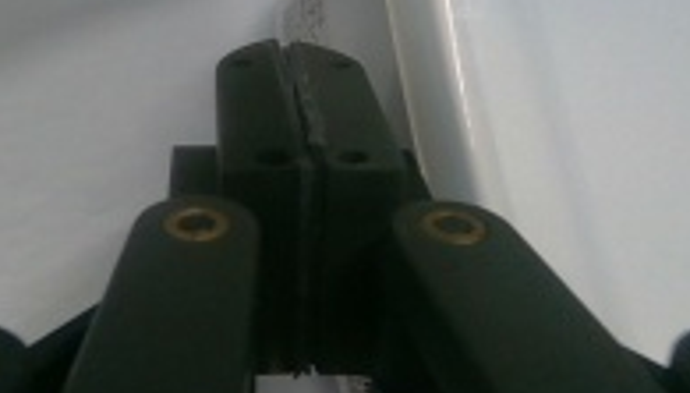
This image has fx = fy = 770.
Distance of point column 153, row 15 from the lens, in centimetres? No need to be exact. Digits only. 14
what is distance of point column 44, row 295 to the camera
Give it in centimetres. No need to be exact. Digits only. 12
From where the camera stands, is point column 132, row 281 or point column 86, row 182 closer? point column 132, row 281
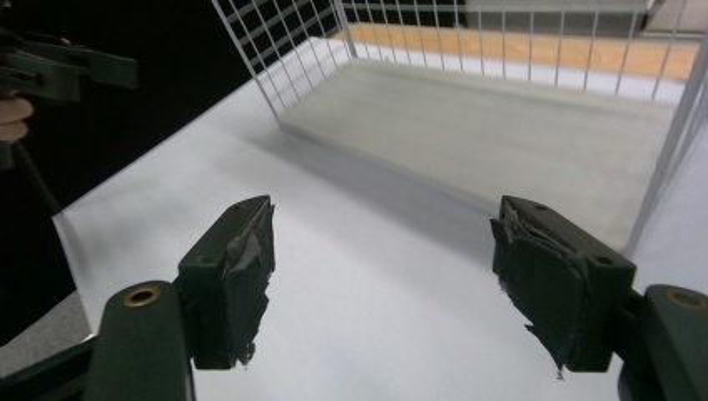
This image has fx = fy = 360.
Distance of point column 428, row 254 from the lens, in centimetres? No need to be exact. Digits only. 28
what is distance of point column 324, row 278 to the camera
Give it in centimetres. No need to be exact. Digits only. 30
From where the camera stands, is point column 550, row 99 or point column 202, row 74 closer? point column 550, row 99
